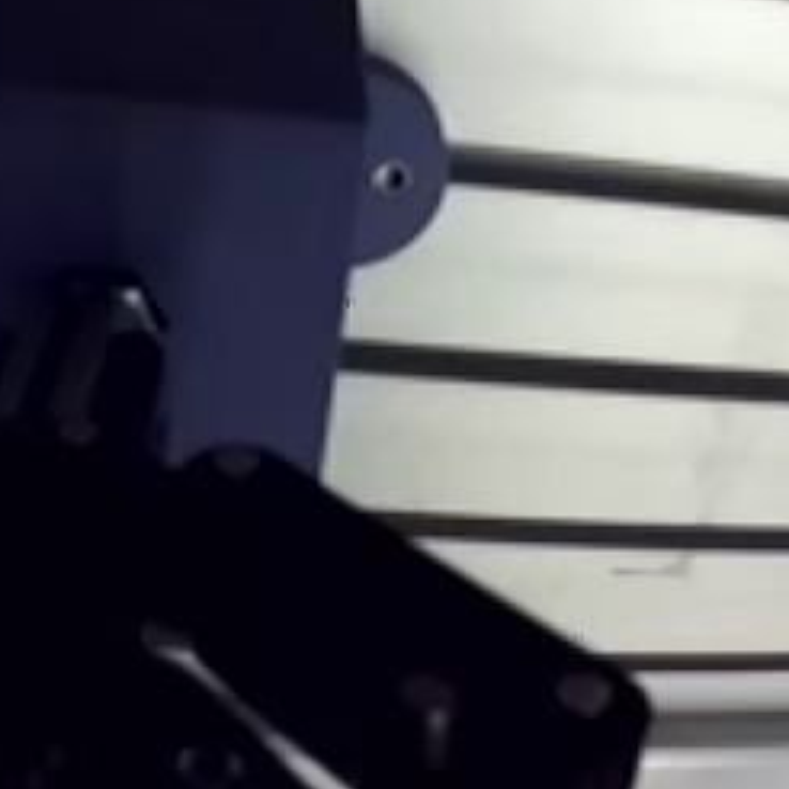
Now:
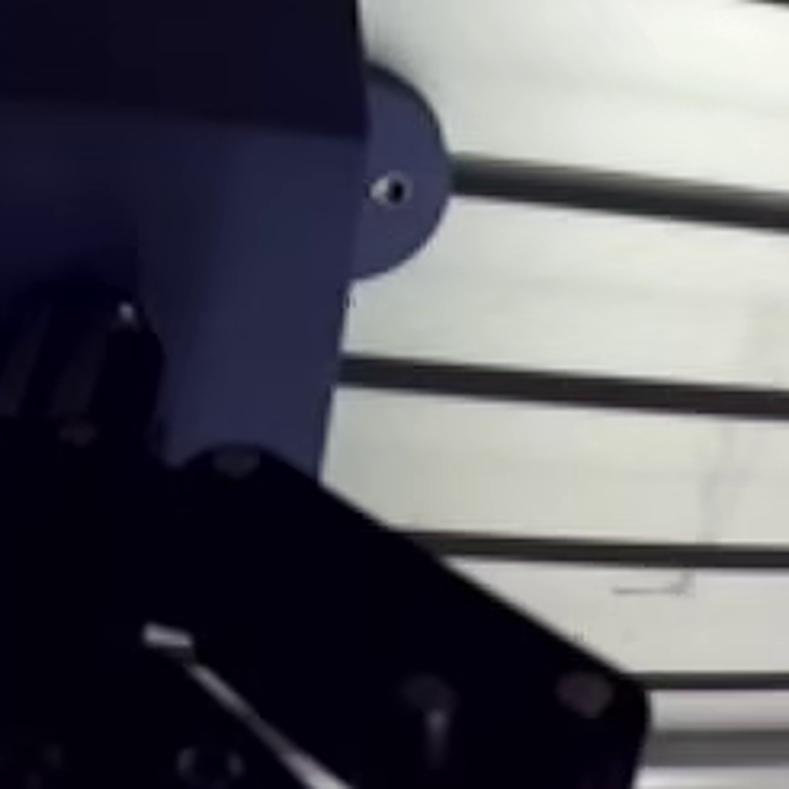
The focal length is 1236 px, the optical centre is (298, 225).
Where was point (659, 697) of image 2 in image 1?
[655, 682]
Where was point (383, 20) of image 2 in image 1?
[381, 14]
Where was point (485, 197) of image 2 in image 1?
[482, 184]
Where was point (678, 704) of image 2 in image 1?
[675, 684]
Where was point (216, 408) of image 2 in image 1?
[216, 400]
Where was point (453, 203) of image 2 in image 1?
[451, 191]
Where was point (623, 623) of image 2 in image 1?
[621, 604]
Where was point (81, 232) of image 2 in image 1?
[92, 222]
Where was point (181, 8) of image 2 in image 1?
[186, 4]
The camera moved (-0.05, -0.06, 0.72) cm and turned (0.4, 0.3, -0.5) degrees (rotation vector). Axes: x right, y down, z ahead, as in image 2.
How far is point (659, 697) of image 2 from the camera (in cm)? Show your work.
Same point in image 1: (655, 682)
Lens distortion: too large to triangulate
Estimated depth ≈ 32.8 cm
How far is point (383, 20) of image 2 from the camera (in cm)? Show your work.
Same point in image 1: (381, 14)
Lens distortion: small
With the camera's turn undone = (381, 14) rotated by (-0.4, -0.3, 0.5) degrees = (376, 24)
Parallax in x = 376 - 383 = -7 px, too small to triangulate
Estimated depth ≈ 23.1 cm
